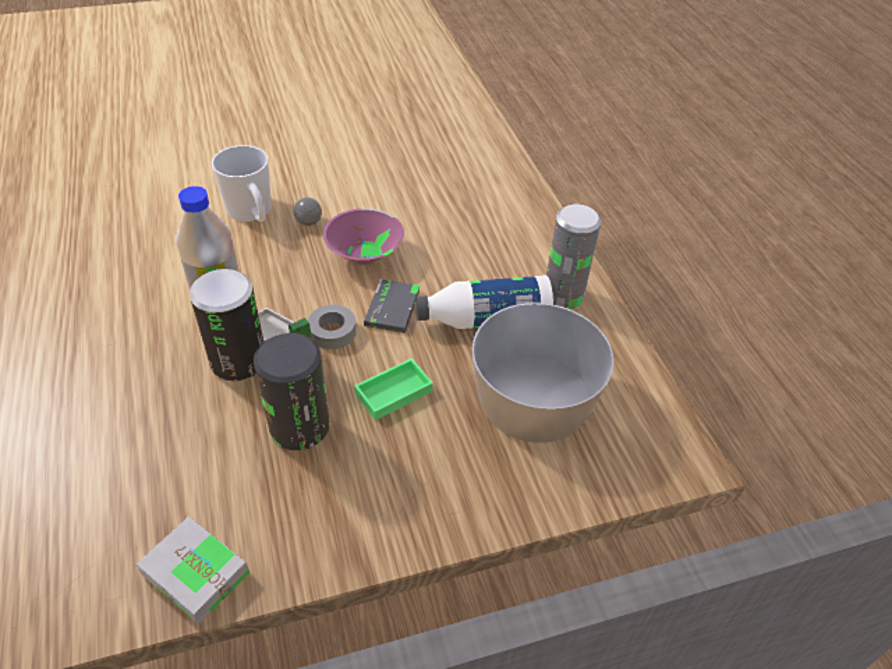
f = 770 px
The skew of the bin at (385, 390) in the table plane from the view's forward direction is 54 degrees.
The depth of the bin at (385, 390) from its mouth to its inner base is 1.3 centimeters.
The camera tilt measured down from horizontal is 47 degrees.
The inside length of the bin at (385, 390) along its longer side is 7.1 centimeters.
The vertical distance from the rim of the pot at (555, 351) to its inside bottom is 7.5 centimeters.
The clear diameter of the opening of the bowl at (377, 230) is 10.0 centimeters.
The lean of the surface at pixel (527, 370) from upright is 90 degrees.
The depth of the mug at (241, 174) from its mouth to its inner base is 7.1 centimeters.
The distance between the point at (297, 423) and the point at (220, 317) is 14.0 centimeters.
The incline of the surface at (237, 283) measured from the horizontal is 1 degree.
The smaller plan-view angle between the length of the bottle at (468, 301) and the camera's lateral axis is 8 degrees.
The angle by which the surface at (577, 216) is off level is 0 degrees.
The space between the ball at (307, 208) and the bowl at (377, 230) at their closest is 3.7 centimeters.
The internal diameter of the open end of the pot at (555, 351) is 15.0 centimeters.
